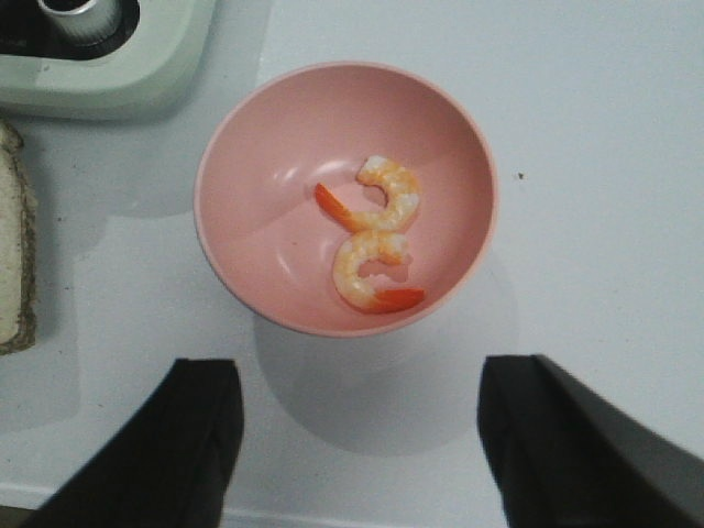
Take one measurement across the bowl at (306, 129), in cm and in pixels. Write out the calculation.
Real span ~ 13.2 cm
Opposite edges: (194, 191), (495, 207)
Apparent span = sqrt((495 - 194)**2 + (207 - 191)**2) = 301 px
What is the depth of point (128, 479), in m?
0.077
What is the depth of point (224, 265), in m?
0.234
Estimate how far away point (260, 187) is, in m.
0.279
